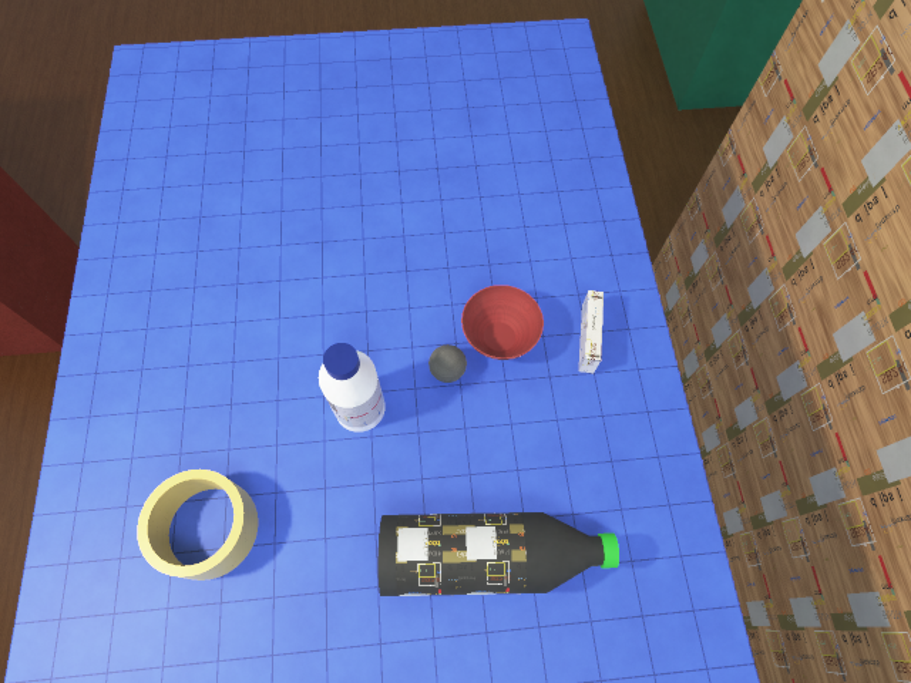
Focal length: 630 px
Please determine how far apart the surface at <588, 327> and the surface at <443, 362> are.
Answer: 156 mm
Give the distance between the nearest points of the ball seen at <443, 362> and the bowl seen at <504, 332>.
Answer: 12 mm
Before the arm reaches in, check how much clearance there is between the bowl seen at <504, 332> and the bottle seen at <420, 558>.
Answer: 151 mm
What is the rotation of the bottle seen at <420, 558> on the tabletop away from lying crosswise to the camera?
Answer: 1°
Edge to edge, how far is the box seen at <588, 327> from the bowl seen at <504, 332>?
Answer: 46 mm
